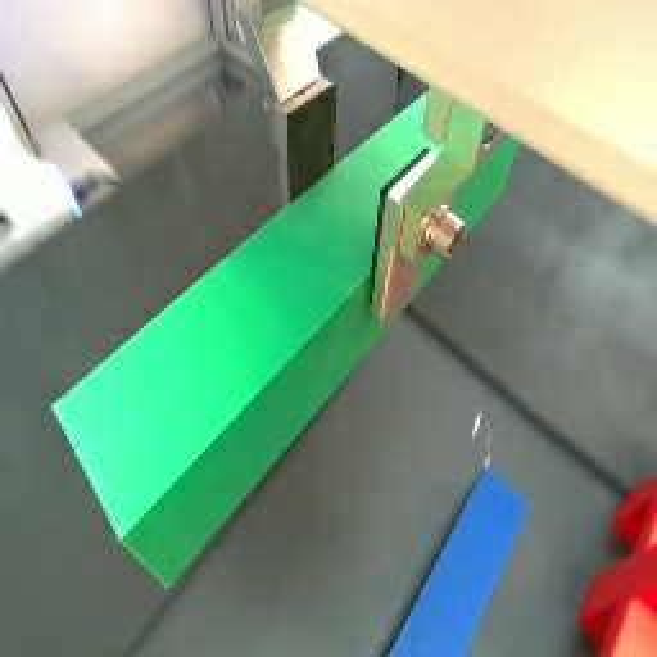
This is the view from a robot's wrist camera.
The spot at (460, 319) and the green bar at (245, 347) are 32.8 centimetres apart.
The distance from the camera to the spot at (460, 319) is 39.8 centimetres.
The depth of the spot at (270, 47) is 12.0 centimetres.
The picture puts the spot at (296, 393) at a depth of 12.3 centimetres.
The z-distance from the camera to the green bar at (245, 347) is 11.2 centimetres.
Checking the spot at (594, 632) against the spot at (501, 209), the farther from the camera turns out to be the spot at (501, 209).
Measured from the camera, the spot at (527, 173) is 36.4 centimetres away.
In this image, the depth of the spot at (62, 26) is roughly 64.8 centimetres.
